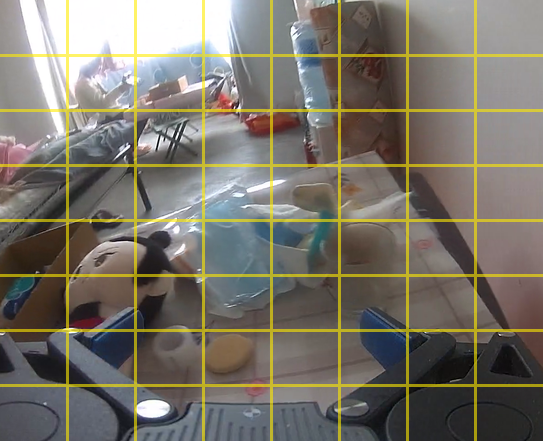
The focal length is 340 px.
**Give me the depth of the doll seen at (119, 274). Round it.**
34 cm

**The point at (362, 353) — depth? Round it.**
30 cm

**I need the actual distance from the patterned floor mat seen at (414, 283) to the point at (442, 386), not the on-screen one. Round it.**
33 cm

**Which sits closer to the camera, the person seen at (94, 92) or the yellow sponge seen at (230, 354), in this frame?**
the yellow sponge

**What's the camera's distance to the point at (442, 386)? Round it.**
6 cm

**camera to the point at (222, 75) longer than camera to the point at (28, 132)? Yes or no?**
yes

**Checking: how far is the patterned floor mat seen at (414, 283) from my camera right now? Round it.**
36 cm

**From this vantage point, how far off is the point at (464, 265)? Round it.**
36 cm

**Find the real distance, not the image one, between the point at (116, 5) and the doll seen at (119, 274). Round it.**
394 cm

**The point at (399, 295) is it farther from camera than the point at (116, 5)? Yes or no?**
no

